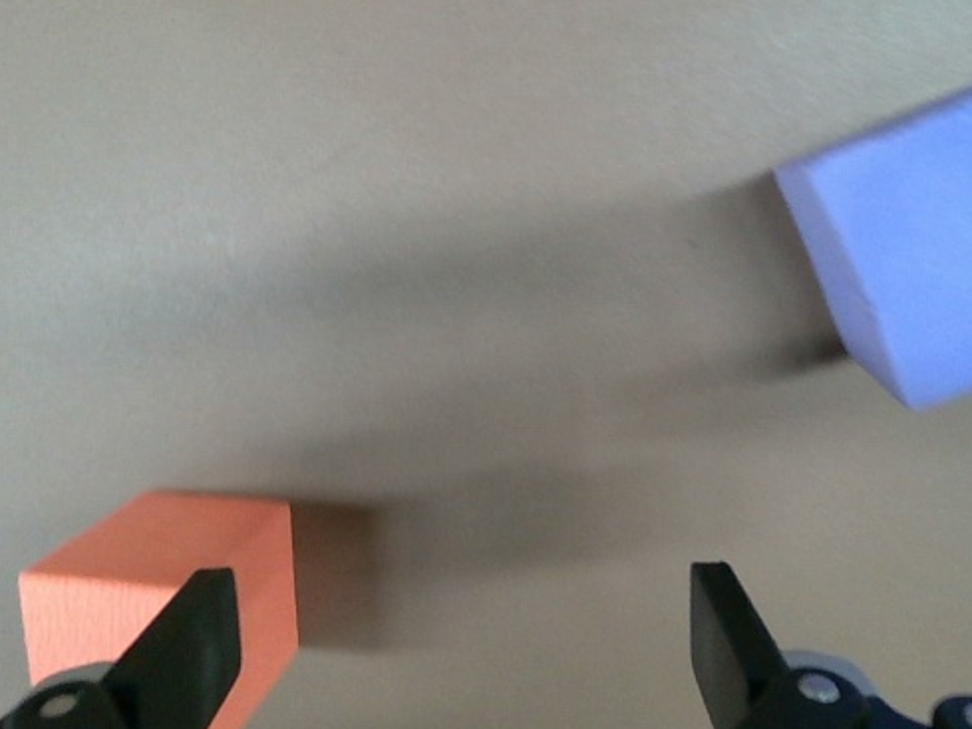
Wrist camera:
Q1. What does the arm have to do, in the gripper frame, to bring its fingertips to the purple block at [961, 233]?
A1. right: 106mm, up: 73mm, forward: 7mm

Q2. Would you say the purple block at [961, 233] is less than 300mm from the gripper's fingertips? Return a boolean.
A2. true

